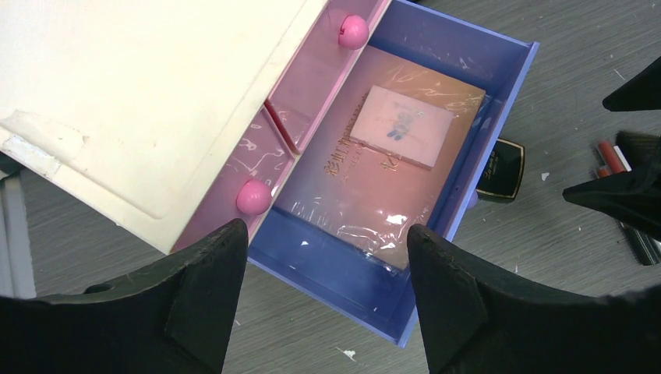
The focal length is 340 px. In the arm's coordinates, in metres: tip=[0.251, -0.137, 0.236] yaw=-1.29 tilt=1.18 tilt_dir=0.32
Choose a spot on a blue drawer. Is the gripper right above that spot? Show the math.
Blue drawer: at (478, 56)
Spot straight below the gripper: (341, 260)
Gap right in the picture ≈ 0.114 m
Gap up in the picture ≈ 0.152 m
Picture right, in the arm's axes = (cos(yaw), sin(yaw)) = (cos(-1.29), sin(-1.29)) = (0.277, -0.961)
Picture up, in the arm's axes = (-sin(yaw), cos(yaw)) = (0.961, 0.277)
Move = gap right × picture right + gap up × picture up = 0.114 × (0.277, -0.961) + 0.152 × (0.961, 0.277) = (0.178, -0.067) m
New position = tip + move = (0.251, -0.137) + (0.178, -0.067) = (0.429, -0.204) m
Distance to move = √(0.178² + (-0.067)²) = 0.190 m
Lined up (within 0.02 m)? 0.190 ≥ 0.02, so no
